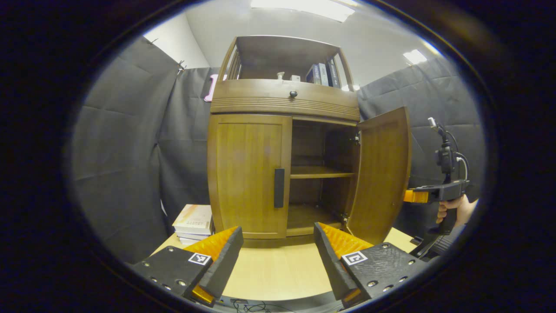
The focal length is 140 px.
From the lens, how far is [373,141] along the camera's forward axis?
1.350 feet

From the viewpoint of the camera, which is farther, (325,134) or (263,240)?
(325,134)

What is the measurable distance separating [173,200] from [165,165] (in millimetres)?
335

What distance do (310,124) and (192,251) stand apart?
24.69 inches

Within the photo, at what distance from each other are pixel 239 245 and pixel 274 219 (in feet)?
1.29

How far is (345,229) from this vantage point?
508 mm

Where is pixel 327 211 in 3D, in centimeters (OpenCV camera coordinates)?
(30.4, 35.3, 74.8)

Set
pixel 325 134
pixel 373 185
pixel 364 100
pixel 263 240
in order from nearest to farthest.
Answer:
pixel 373 185 → pixel 263 240 → pixel 325 134 → pixel 364 100

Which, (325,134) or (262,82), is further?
(325,134)

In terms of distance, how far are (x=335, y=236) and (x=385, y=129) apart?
43.5 centimetres

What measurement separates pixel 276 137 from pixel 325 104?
0.24 meters

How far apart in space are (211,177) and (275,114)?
33.0cm

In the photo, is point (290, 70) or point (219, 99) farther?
point (290, 70)

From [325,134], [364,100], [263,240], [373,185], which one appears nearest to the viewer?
[373,185]

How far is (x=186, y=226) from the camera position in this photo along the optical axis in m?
0.44

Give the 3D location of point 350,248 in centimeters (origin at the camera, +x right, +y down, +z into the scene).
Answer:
(6.2, 8.5, 8.1)

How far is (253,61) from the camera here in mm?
704

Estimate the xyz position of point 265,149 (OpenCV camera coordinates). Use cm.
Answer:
(-3.9, -3.8, 45.4)

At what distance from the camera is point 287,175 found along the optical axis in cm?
46.7

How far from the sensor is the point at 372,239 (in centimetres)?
32.2

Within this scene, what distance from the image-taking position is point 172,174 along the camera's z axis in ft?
2.88

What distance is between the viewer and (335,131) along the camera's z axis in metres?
0.71

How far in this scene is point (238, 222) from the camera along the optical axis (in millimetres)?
469
